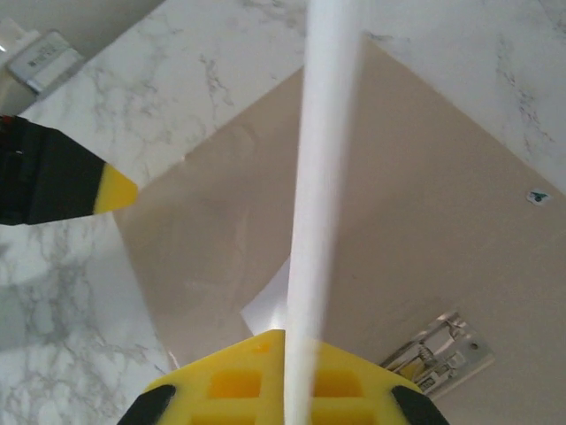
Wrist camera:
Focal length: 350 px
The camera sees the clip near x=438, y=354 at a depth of 0.222 m.
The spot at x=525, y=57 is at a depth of 0.273 m.
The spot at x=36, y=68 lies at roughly 0.227 m from the camera.
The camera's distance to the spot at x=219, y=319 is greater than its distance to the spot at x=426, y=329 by 0.053 m.
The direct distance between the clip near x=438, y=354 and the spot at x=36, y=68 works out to 0.321 m.
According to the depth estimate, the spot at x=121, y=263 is 0.337 m from the camera.
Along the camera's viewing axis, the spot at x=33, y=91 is 0.233 m out.
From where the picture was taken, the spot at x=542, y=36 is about 0.274 m away.
